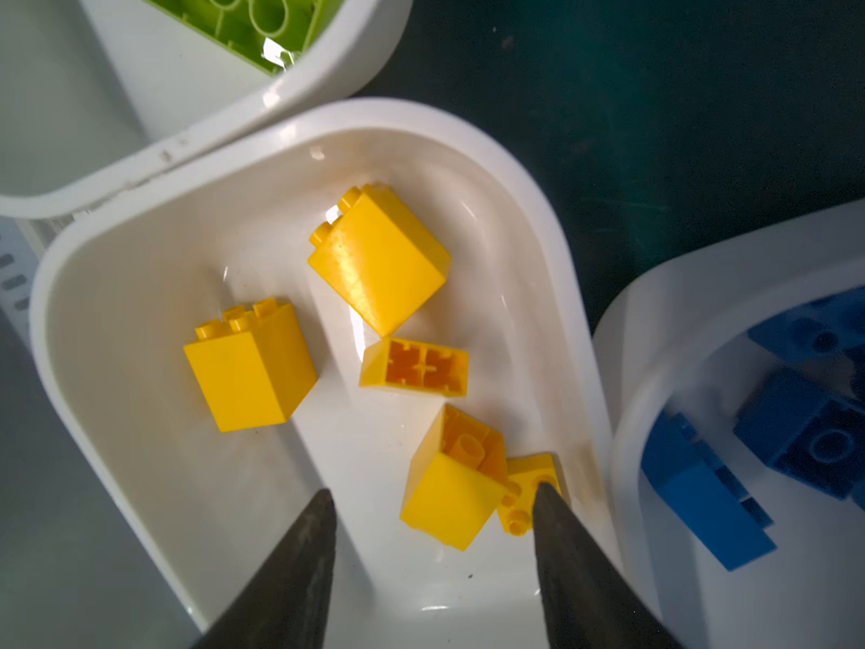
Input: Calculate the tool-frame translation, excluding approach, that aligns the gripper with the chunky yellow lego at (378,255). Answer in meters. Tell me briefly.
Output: You'd move 0.014 m to the left and 0.046 m up.
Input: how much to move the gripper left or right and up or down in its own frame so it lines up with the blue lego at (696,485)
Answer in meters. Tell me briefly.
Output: It's 0.099 m to the right and 0.027 m down.
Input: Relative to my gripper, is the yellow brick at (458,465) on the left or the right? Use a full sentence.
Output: Compared with the jaws, the yellow brick at (458,465) is off to the right.
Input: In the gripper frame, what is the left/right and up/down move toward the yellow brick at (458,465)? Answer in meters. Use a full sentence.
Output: The gripper should go 0.014 m to the right and 0.030 m down.
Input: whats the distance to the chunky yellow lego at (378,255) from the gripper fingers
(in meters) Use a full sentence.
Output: The chunky yellow lego at (378,255) is located 0.072 m from the end effector's fingertips.
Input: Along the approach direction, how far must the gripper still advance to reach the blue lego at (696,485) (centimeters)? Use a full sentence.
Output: For the fingertips to be even with the blue lego at (696,485), the arm must advance 2.7 cm.
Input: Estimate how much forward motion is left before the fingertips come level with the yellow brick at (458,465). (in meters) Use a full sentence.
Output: Along the tool axis, the yellow brick at (458,465) sits beyond the tool tip by 0.039 m.
